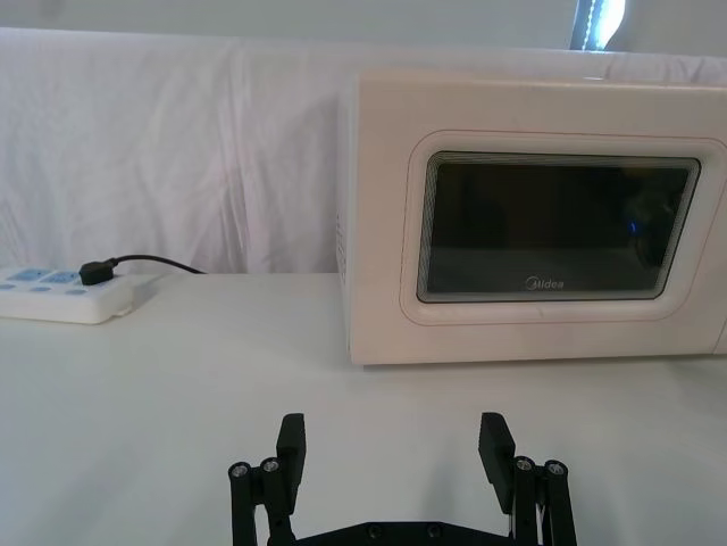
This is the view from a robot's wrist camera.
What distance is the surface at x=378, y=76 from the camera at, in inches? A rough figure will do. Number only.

12

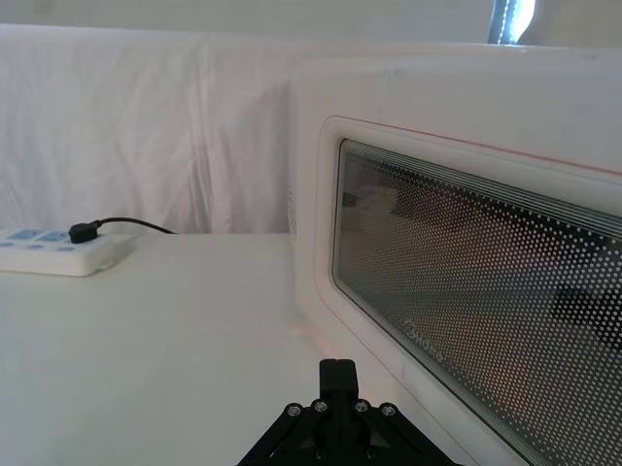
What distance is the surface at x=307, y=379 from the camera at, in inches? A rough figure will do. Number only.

13

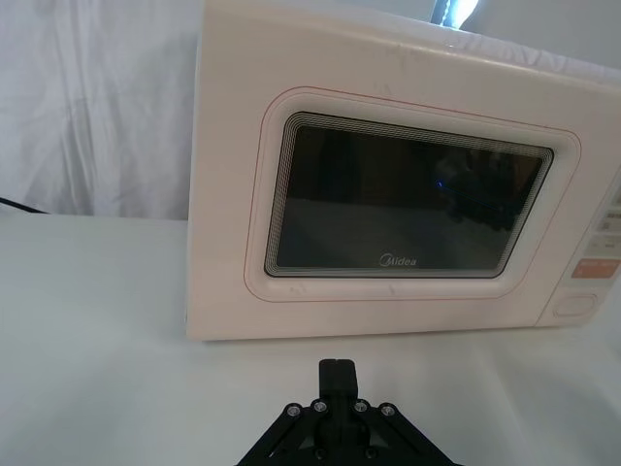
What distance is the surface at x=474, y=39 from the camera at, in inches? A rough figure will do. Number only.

10

